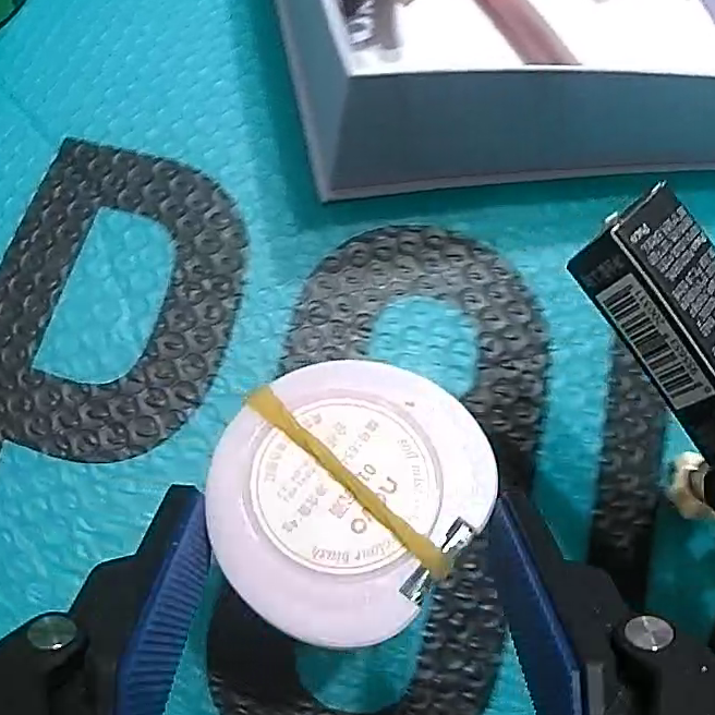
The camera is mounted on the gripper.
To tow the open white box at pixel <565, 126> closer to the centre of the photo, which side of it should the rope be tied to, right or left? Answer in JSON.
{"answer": "left"}

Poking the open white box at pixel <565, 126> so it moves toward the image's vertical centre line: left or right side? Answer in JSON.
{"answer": "right"}

